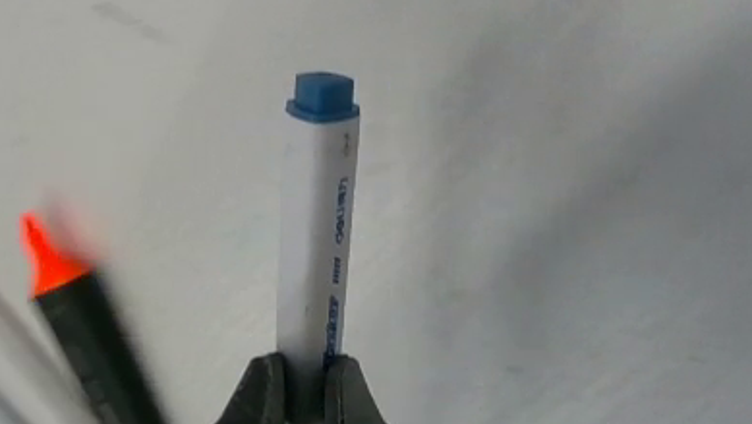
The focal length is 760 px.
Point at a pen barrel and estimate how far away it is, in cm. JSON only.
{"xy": [76, 310], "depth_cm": 25.8}
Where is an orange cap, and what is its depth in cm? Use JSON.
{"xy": [58, 270], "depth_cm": 26.0}
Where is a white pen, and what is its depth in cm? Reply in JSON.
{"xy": [321, 115], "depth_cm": 12.0}
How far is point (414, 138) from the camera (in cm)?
19.2
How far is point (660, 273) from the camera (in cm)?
17.2
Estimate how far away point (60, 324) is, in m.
0.260
